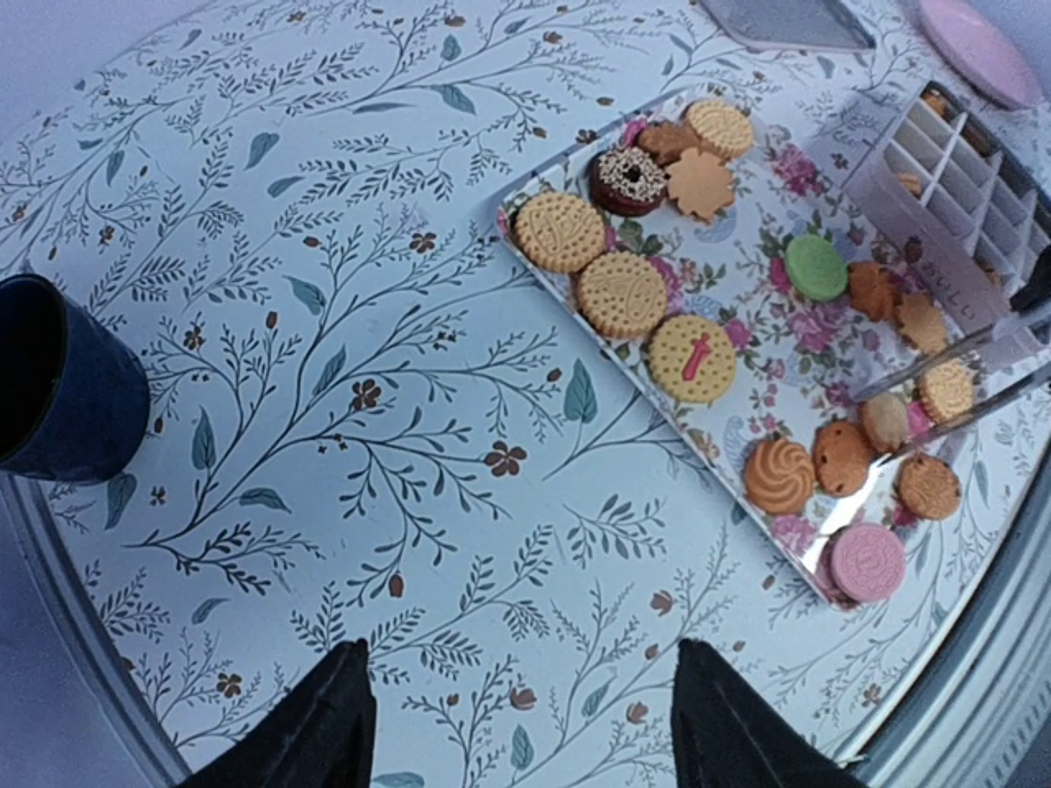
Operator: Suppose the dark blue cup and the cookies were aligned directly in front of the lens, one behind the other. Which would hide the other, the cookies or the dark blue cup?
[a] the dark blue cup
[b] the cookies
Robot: [a] the dark blue cup
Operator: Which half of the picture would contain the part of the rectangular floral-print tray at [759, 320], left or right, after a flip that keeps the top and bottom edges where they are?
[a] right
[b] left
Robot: [b] left
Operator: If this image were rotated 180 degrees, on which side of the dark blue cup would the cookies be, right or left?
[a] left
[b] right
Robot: [a] left
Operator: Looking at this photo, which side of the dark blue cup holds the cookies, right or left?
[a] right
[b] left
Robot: [a] right
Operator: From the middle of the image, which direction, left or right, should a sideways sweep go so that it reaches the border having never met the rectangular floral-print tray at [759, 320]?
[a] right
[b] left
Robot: [b] left
